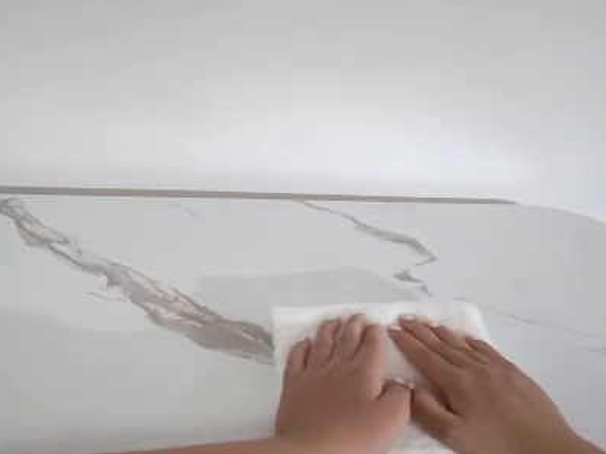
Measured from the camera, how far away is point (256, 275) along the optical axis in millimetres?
465

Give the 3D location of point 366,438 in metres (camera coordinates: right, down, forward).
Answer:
(0.035, 0.155, 0.256)

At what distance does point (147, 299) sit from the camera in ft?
1.378

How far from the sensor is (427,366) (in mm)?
330

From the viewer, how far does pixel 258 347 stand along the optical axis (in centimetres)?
37.6

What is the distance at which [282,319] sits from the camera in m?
0.372

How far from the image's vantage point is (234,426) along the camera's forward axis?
11.95 inches

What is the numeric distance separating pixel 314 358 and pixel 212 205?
31.7cm

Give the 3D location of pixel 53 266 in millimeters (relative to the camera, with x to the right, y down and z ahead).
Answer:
(-237, 51, 454)

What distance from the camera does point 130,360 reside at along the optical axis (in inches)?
13.74

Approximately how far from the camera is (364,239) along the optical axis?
0.545 m

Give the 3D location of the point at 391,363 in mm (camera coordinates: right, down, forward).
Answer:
(64, 131, 345)

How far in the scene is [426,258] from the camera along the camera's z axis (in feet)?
1.740
